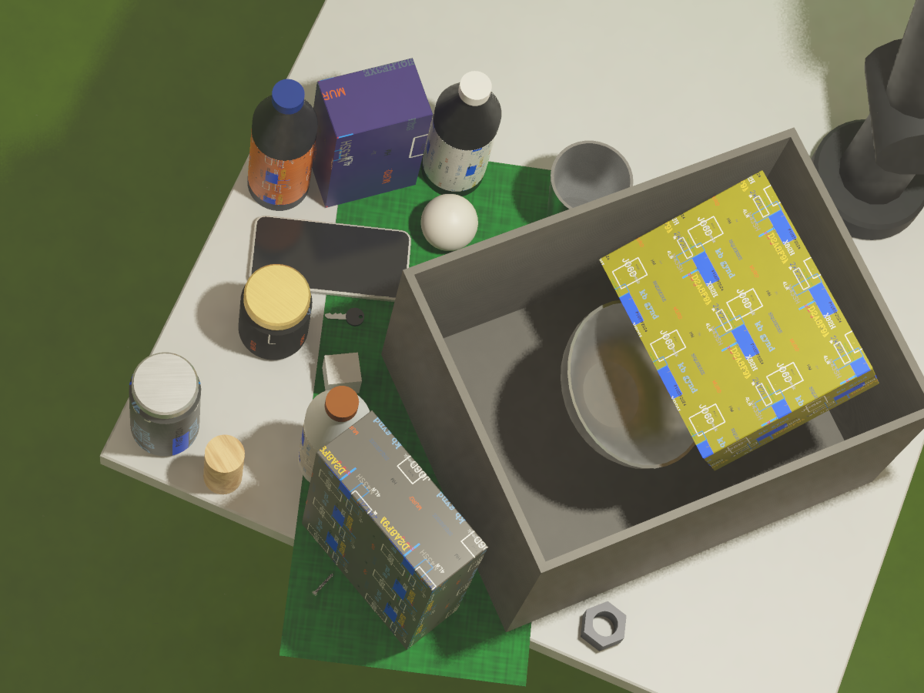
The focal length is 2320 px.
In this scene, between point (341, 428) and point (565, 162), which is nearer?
point (341, 428)

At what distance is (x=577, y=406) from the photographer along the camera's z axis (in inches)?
82.35

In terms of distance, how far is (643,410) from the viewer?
2.187m

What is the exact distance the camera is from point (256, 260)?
7.493 feet

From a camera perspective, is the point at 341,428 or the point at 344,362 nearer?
the point at 341,428

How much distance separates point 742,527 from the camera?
221.1 cm

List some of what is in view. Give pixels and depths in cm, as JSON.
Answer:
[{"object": "cylinder", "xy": [223, 464], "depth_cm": 214.3}, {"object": "box", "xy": [738, 321], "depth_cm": 206.2}]

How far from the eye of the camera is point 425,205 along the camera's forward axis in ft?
7.663

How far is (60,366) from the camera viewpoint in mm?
2907

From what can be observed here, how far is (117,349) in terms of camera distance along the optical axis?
2924 mm

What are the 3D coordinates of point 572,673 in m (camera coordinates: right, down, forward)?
(0.136, 0.401, 2.850)

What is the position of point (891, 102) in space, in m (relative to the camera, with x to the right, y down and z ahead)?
(0.405, -0.230, 2.189)

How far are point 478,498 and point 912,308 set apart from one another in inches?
21.33

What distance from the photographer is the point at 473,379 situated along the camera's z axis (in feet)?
7.460

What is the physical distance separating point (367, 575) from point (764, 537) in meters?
0.406

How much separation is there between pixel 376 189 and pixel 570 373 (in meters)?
0.311

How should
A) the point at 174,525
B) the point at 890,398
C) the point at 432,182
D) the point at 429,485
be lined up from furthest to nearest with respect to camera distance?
the point at 174,525
the point at 432,182
the point at 890,398
the point at 429,485

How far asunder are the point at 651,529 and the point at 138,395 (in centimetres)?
47.9
